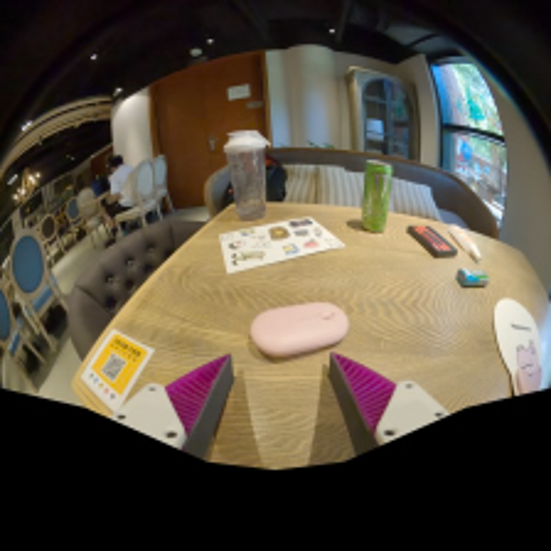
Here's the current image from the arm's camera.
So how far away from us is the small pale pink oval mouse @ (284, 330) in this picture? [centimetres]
~21.6 cm
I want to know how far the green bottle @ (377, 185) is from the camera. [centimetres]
~36.6 cm
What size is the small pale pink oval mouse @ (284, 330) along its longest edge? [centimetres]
~10.3 cm
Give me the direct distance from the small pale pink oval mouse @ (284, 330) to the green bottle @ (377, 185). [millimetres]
~338 mm
